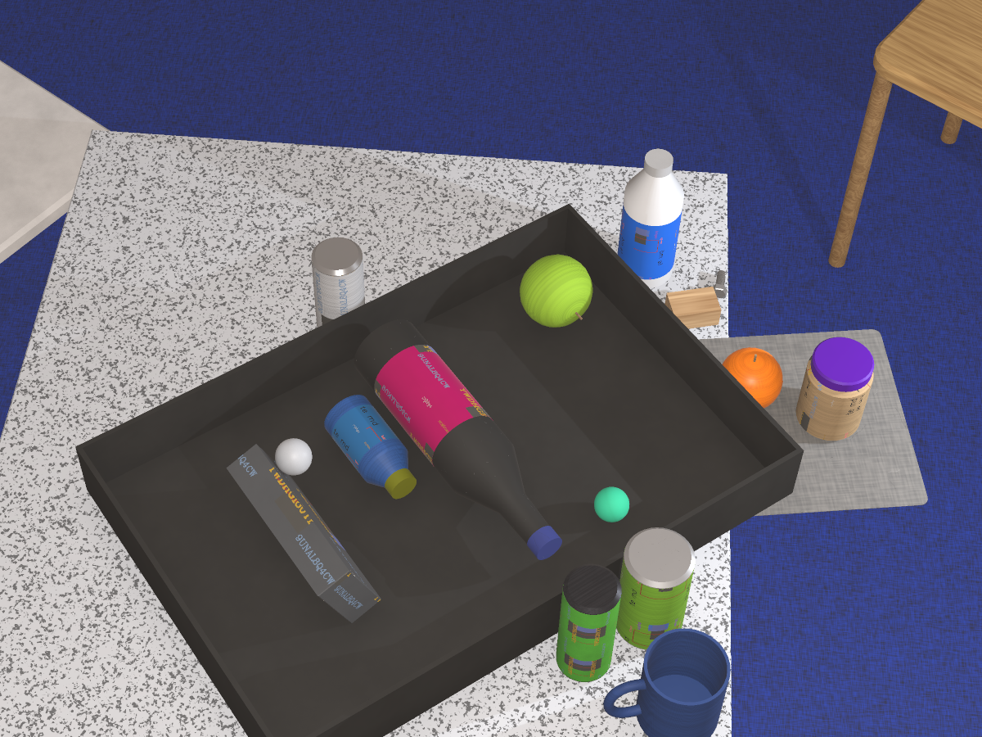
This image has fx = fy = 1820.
Comparing how far the can at (x=587, y=622) and the block at (x=695, y=307) are from the camera, the nearer is the can.
The distance between the lens and the ball at (x=611, y=504) is 1.8 metres.
